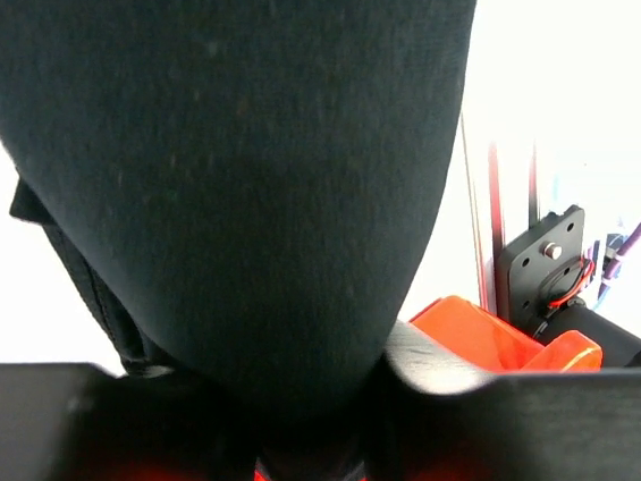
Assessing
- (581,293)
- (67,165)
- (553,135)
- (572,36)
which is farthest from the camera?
(581,293)

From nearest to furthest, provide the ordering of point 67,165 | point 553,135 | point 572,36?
point 67,165, point 572,36, point 553,135

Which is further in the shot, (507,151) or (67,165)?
(507,151)

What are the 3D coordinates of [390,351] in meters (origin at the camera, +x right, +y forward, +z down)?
(0.014, 0.088, 0.022)

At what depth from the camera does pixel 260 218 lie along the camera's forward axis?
0.206ft

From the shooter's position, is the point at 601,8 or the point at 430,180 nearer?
the point at 430,180

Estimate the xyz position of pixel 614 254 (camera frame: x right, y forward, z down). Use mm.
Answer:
(236, 359, 11)

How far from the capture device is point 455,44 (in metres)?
0.061

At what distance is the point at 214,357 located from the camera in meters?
0.075

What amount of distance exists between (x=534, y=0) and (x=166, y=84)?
19.8 cm

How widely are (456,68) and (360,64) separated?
17mm

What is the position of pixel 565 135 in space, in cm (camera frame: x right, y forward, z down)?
(13.6, 24.7, -5.8)

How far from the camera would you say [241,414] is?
8.3 centimetres

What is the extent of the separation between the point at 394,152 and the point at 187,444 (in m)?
0.048

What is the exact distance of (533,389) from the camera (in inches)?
1.33

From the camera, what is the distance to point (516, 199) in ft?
0.828

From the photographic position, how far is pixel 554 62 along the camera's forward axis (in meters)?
0.216

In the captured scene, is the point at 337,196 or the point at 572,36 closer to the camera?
the point at 337,196

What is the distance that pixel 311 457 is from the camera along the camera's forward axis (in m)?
0.093

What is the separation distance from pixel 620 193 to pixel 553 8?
17.0 cm

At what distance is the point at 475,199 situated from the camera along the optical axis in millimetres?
233
